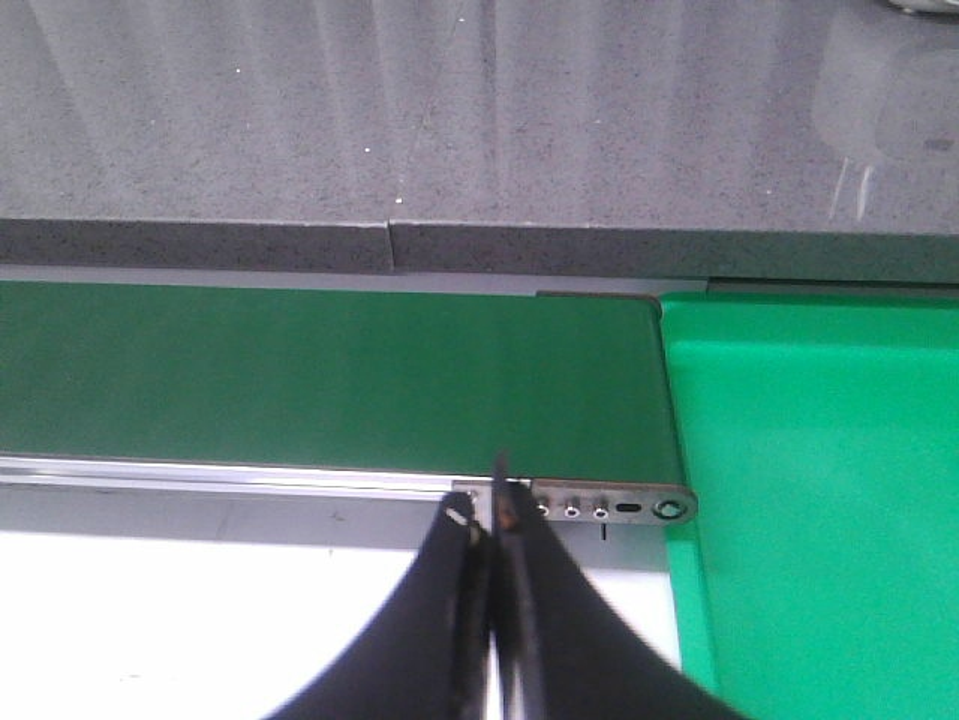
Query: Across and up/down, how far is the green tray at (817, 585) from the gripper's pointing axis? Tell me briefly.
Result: Go 17.5 centimetres right and 18.6 centimetres down.
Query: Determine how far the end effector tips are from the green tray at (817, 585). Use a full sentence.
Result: The distance separating the green tray at (817, 585) from the fingertips is 34.0 centimetres.
